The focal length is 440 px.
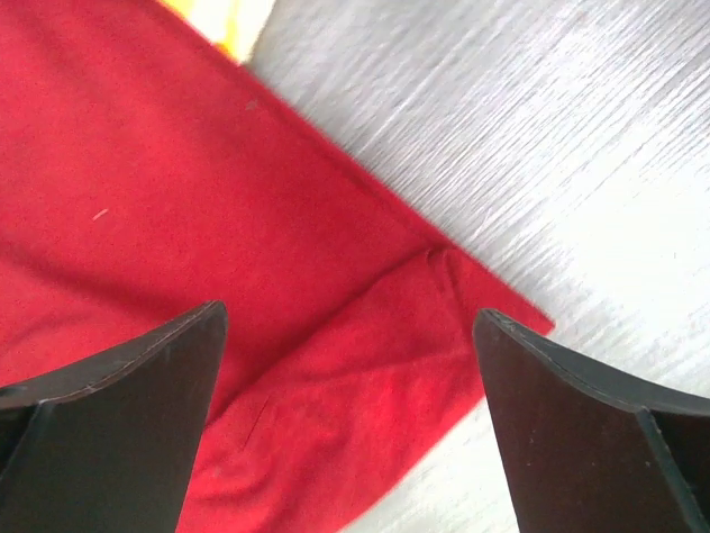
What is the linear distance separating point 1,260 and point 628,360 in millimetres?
367

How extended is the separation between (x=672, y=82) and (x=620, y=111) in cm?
2.4

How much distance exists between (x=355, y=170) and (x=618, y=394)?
173 millimetres

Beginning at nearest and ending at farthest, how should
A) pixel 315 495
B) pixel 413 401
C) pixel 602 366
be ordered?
pixel 602 366
pixel 413 401
pixel 315 495

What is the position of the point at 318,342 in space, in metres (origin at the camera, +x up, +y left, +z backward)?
(-0.043, 0.021, -0.251)

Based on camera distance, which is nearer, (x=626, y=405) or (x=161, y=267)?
(x=626, y=405)

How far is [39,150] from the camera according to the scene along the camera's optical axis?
0.796 feet

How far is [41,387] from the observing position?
0.077m

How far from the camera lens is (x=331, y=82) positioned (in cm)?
22.1

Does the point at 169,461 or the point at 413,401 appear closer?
the point at 169,461

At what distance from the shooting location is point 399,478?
0.859ft

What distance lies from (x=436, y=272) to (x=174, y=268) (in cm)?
14.8

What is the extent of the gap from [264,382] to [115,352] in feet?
0.563

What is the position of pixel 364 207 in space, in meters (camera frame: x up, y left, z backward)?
(0.031, -0.005, -0.230)

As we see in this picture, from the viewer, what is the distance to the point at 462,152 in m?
0.218

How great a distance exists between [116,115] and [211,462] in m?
0.215

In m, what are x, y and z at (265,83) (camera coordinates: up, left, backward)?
(0.094, 0.046, -0.226)

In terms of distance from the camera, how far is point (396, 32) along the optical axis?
0.693 feet

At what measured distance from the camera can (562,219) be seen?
218 mm

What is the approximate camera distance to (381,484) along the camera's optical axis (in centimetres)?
26.5

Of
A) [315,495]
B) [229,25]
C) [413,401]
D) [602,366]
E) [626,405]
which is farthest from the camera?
[315,495]

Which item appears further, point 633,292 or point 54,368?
point 54,368

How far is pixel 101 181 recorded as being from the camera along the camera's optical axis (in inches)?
9.51
